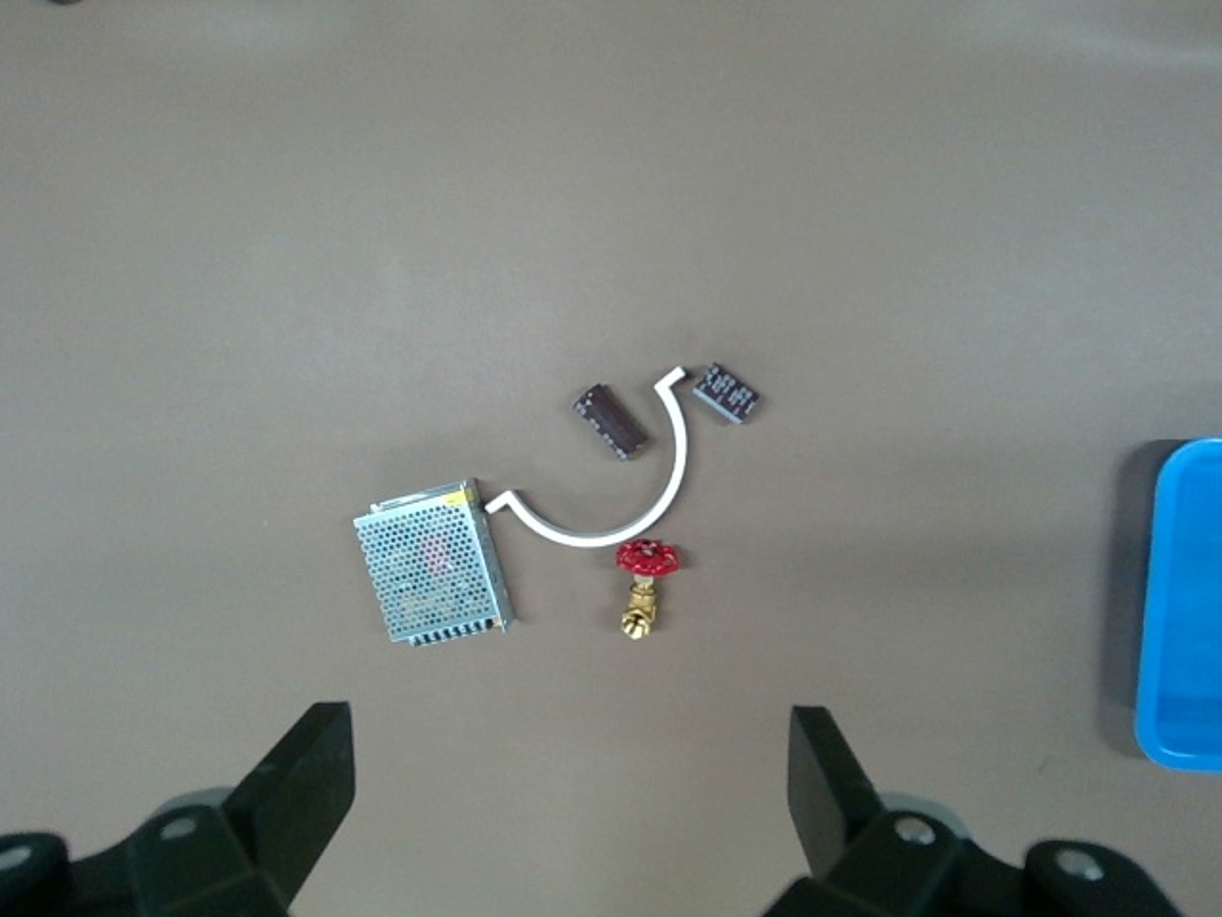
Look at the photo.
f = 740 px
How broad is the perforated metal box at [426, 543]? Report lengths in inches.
4.1 in.
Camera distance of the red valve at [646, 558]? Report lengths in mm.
595 mm.
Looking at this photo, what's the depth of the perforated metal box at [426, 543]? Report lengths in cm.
60.7 cm.
